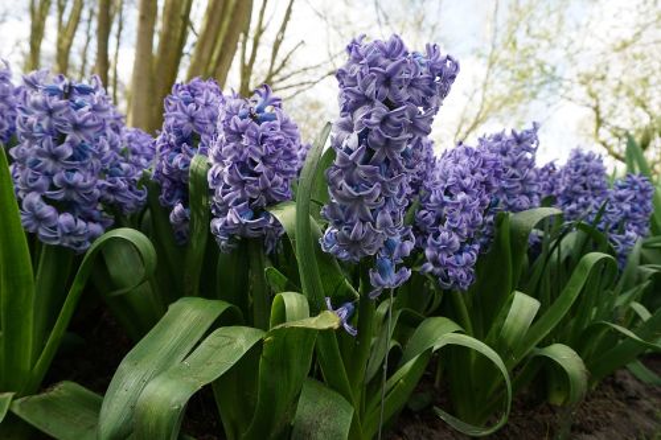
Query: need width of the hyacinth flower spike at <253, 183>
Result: 52 millimetres.
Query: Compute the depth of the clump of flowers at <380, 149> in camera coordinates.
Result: 479 millimetres.
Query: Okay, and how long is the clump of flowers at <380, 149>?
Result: 142 millimetres.
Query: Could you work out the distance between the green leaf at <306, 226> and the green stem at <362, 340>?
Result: 83 millimetres.
